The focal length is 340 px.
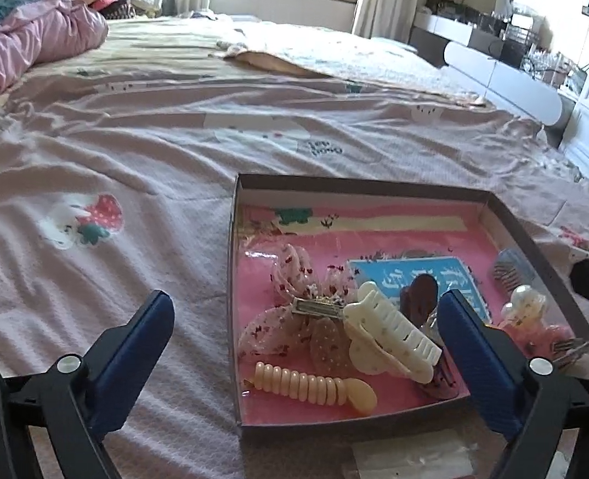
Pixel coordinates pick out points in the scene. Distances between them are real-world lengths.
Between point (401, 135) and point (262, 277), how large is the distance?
0.38 m

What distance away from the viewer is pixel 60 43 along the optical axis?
67.7 cm

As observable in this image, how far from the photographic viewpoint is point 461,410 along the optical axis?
0.19m

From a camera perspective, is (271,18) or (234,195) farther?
(271,18)

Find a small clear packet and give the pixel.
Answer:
[414,461]

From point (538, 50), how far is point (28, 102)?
243.6 centimetres

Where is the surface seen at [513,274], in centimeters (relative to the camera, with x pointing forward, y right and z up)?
(27.3, 20.8, -3.9)

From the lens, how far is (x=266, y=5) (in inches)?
88.02

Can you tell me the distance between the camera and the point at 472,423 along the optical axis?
185 millimetres

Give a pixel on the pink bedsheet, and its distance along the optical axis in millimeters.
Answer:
[85,140], 372 millimeters

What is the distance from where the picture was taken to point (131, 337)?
81 millimetres

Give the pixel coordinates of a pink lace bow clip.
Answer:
[304,294]

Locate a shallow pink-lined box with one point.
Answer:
[244,206]

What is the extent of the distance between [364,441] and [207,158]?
13.12 inches

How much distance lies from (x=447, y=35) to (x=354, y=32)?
29.99 inches

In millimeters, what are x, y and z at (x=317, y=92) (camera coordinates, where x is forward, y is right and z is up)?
(589, 42, 274)

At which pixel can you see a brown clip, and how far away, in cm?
(419, 294), 24.7 cm

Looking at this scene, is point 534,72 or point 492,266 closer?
point 492,266

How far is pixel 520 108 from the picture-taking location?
53.88 inches

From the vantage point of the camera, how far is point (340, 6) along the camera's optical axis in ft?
7.46

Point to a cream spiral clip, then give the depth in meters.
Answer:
(315, 384), 0.190 meters

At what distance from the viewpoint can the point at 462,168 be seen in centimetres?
47.0

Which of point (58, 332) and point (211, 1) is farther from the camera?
point (211, 1)
